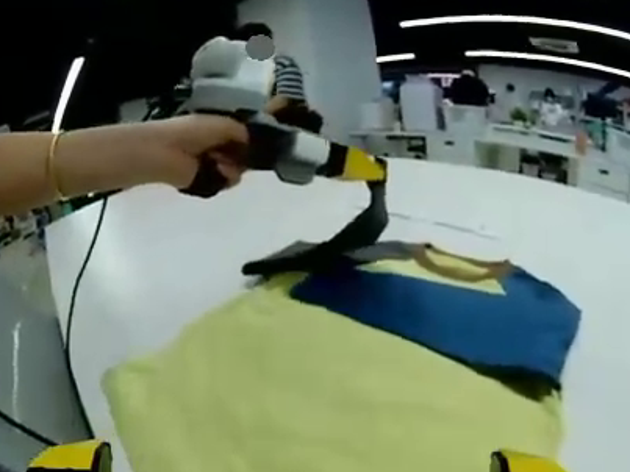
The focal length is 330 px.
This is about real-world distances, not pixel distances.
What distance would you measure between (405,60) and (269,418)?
607.2 cm

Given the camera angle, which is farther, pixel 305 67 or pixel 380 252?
pixel 305 67

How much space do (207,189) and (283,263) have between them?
0.189 m

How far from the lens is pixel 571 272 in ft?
1.176

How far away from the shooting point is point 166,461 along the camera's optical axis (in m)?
0.177

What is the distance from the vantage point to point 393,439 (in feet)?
0.609

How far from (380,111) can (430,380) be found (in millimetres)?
2806

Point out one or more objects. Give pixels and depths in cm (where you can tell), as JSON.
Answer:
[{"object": "dark sleeve", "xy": [347, 243]}, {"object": "shirt", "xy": [340, 419], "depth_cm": 20.8}]

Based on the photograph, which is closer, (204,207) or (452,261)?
(452,261)

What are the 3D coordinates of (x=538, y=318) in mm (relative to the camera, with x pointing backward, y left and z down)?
(-272, -227, 71)

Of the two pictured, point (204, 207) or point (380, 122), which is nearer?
point (204, 207)

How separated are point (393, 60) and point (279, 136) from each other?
5.852 metres

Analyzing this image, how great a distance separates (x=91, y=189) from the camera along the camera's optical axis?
0.731 feet

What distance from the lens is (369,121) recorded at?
281.9 centimetres

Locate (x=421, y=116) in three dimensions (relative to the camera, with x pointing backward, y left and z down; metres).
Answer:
(-2.482, -0.856, -0.994)

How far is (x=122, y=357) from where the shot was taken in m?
0.296

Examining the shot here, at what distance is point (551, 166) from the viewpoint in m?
3.856

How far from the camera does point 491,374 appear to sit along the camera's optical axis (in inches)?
8.92
